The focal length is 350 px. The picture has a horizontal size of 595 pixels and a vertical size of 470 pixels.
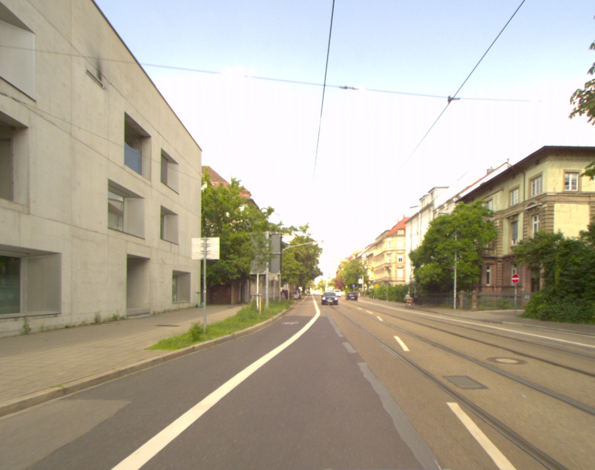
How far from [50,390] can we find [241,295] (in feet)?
94.2

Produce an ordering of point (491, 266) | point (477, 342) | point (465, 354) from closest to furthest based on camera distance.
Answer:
point (465, 354)
point (477, 342)
point (491, 266)

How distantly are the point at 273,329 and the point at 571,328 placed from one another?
14.2 meters

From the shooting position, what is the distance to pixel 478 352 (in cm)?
843

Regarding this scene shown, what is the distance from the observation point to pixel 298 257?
51.9 metres

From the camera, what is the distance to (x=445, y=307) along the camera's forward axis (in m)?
32.5

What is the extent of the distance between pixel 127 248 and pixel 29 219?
567cm

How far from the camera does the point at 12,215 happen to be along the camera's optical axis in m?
11.4

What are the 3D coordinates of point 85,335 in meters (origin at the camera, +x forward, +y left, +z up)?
(11.94, 6.97, -3.41)

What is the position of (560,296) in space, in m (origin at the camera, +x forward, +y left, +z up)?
(17.90, -14.57, -3.36)

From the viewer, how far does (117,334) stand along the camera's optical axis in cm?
1258

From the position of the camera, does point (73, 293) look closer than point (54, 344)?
No

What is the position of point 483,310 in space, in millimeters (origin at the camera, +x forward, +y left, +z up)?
(26530, -15029, -6039)

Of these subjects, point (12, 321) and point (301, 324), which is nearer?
point (12, 321)

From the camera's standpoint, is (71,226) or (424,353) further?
(71,226)

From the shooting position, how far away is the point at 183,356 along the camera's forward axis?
29.5ft

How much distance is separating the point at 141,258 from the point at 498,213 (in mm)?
32403

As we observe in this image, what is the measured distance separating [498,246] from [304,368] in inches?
1313

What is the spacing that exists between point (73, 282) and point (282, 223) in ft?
76.5

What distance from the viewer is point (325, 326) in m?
15.5

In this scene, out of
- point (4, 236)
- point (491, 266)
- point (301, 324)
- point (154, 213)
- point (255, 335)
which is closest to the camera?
point (4, 236)

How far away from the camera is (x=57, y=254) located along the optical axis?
12993 millimetres

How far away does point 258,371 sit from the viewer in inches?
284
